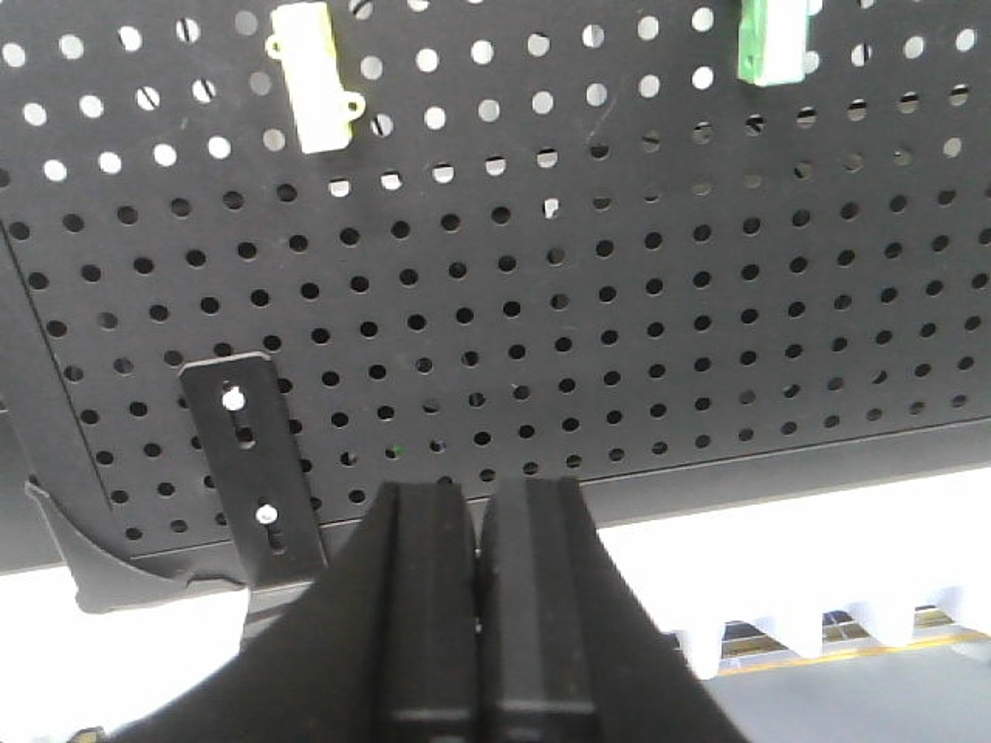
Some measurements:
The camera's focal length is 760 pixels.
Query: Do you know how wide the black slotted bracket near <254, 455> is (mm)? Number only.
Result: 30
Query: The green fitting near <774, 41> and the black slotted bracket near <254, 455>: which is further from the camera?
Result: black slotted bracket
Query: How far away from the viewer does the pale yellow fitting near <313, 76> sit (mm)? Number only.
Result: 201
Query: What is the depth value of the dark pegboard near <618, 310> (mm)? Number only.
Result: 251
